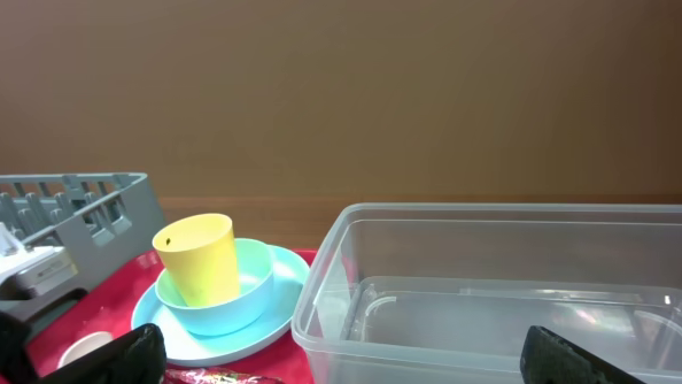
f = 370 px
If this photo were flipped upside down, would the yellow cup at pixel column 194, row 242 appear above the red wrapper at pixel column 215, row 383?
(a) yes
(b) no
(b) no
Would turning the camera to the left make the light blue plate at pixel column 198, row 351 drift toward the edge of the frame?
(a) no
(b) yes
(a) no
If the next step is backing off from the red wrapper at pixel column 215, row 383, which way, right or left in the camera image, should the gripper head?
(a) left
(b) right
(b) right
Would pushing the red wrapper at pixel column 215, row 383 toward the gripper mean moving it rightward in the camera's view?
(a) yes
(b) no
(a) yes
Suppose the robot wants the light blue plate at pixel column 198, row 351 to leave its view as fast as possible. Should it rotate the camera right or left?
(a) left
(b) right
(b) right
